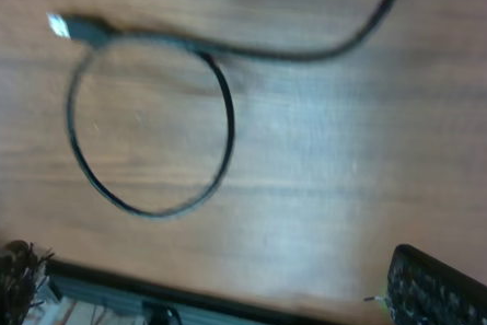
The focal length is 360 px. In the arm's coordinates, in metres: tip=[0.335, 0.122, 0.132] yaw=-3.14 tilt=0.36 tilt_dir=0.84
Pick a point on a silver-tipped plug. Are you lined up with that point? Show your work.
Silver-tipped plug: pixel (59, 26)
Where the gripper would land: (279, 39)
Gap right in the picture: about -0.140 m
Gap up in the picture: about -0.006 m (measured in the arm's xy plane; from this camera angle, the point appears above the landing spot)
Picture right, in the arm's axes = (cos(yaw), sin(yaw)) = (cos(-3.14), sin(-3.14)) = (-1.000, -0.002)
Picture up, in the arm's axes = (-sin(yaw), cos(yaw)) = (0.002, -1.000)
Move = gap right * picture right + gap up * picture up = -0.140 * (-1.000, -0.002) + (-0.006) * (0.002, -1.000) = (0.140, 0.006) m
New position = tip + move = (0.335, 0.122) + (0.140, 0.006) = (0.475, 0.128) m
Length of the move = sqrt(0.140^2 + 0.006^2) = 0.140 m
Lined up (within 0.02 m)? 0.140 >= 0.02, so no
